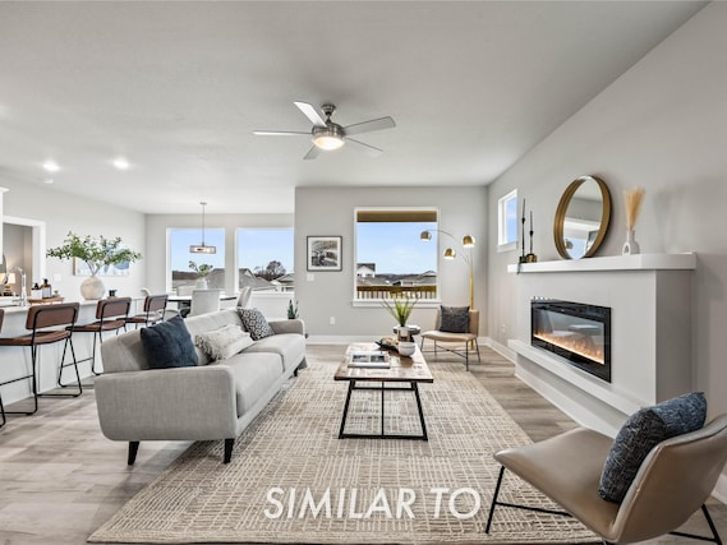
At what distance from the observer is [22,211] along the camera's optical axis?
6.15m

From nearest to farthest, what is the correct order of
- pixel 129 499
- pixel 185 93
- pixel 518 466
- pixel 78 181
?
pixel 518 466 < pixel 129 499 < pixel 185 93 < pixel 78 181

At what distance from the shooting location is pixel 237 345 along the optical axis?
11.3 ft

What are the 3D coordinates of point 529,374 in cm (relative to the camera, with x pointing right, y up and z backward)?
(172, -106, -397)

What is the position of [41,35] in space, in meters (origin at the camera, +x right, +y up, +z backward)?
(-1.92, 1.42, -2.34)

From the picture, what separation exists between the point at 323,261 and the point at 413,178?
1975mm

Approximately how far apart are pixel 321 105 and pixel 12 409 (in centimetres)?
368

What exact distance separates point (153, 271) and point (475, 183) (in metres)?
7.53

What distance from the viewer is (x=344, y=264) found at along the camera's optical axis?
253 inches

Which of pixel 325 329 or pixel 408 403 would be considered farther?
pixel 325 329

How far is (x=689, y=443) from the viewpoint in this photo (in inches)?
45.3

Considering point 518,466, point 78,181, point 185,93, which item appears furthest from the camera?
point 78,181

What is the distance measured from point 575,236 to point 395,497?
2.62 meters

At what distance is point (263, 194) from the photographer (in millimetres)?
7035

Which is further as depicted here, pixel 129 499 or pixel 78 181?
pixel 78 181

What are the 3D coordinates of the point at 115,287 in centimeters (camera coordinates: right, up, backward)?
(-517, -32, -817)

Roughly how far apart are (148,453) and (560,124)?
4376 millimetres

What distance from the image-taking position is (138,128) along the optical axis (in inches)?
151

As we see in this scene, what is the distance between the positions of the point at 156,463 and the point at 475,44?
3273 millimetres

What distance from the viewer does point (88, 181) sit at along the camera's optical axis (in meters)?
6.13

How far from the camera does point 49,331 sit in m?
3.67

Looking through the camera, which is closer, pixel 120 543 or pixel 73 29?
pixel 120 543

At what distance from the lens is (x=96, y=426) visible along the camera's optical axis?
299 centimetres
